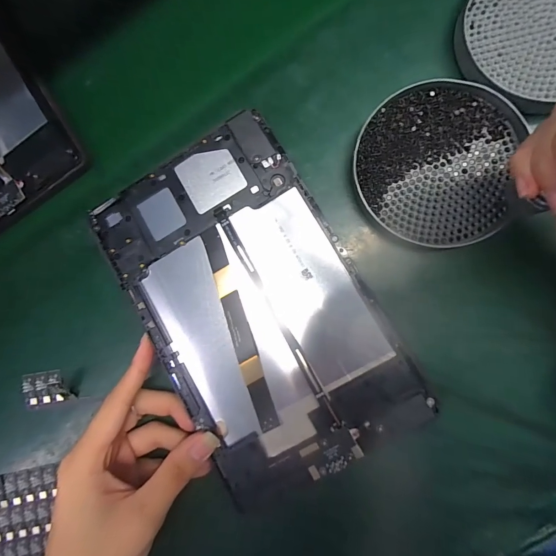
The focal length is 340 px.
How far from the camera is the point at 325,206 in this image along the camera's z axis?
0.844ft

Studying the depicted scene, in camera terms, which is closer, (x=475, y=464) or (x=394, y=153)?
(x=394, y=153)

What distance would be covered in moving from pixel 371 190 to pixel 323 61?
0.11 m

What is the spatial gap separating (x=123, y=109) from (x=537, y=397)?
38.4 centimetres

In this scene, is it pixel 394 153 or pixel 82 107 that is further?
pixel 82 107

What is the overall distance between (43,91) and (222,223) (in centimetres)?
20.9

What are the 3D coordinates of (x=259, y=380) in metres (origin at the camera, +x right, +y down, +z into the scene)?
(-0.014, 0.070, 0.242)

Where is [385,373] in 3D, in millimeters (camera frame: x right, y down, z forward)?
(70, 61, 231)

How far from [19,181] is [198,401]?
23.5 cm

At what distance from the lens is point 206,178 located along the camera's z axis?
24.0cm

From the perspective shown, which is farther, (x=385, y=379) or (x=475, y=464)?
(x=475, y=464)

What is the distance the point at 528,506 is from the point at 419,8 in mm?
367

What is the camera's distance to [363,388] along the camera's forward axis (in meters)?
0.23

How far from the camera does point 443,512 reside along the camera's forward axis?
26.8cm

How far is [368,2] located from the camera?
0.25 metres

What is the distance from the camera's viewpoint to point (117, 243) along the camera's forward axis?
250mm

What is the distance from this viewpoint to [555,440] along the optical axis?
24.9cm

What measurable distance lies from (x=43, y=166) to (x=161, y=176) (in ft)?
0.38

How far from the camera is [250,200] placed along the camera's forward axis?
239mm

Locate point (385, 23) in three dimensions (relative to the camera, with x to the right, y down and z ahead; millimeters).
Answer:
(83, -197, 251)

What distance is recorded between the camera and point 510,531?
0.26m
